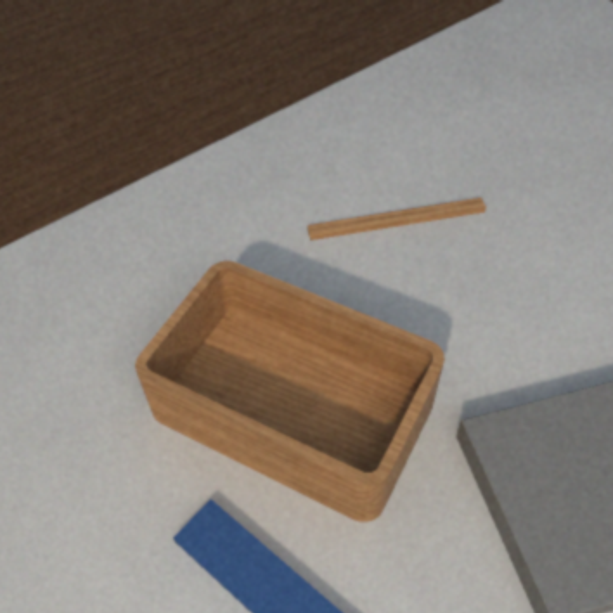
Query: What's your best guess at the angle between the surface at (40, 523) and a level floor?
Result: approx. 0°
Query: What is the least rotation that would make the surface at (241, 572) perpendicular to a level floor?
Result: approx. 90°
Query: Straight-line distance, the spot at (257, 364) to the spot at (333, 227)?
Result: approx. 105 millimeters
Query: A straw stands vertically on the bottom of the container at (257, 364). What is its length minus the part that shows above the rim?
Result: approx. 35 millimeters
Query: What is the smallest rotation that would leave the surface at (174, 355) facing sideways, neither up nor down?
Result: approx. 0°
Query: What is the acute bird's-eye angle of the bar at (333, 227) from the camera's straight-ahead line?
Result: approx. 80°
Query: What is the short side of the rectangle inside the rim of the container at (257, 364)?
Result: approx. 68 millimeters
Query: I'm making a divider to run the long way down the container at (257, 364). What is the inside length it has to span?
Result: approx. 115 millimeters
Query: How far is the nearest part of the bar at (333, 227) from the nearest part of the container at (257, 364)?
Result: approx. 63 millimeters
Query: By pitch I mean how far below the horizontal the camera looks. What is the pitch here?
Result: approx. 52°
